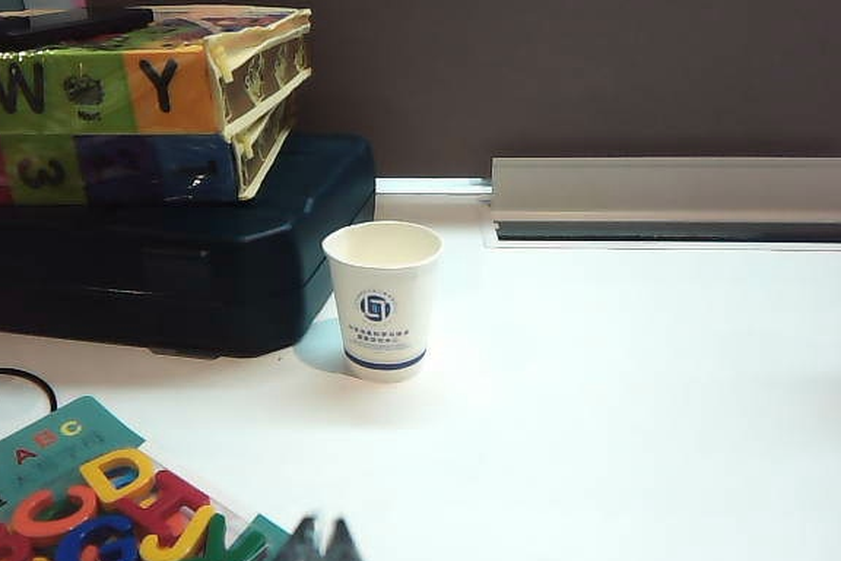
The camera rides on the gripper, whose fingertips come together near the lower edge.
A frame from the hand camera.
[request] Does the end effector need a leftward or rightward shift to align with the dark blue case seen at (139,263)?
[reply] Left
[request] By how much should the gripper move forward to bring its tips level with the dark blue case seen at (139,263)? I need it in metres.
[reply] 0.316 metres
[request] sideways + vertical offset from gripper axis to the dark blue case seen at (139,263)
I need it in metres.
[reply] Left 0.154 metres and down 0.121 metres
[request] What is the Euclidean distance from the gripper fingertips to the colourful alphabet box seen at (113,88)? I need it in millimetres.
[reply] 387 millimetres
